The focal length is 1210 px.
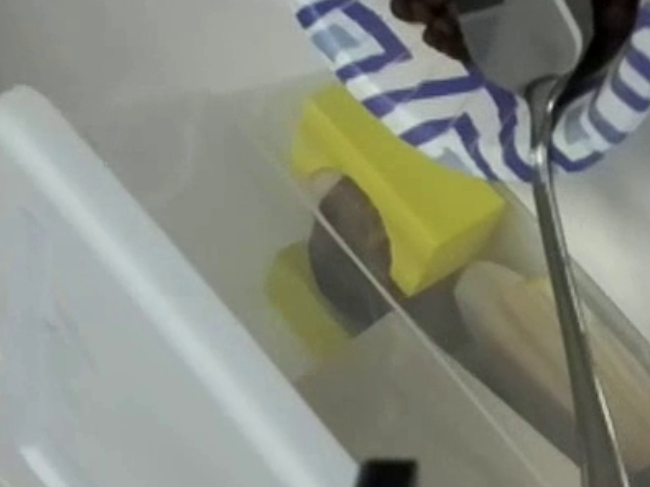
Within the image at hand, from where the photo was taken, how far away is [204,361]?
0.278 m

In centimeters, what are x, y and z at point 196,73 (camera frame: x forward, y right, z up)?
(48.5, -4.7, 6.4)

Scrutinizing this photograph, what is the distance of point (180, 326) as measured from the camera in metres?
0.282

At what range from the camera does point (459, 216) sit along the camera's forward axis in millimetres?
351

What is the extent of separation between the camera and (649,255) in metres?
0.326

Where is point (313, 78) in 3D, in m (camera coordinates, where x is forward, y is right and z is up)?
(0.420, -0.003, 0.055)

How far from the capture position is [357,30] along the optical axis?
339mm

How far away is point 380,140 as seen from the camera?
359 millimetres

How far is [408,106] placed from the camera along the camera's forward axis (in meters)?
0.328

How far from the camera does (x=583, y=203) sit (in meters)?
0.339

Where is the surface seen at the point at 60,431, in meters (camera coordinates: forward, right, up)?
(0.400, -0.084, -0.061)

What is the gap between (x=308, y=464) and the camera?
0.862 feet

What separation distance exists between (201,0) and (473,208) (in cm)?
15.5
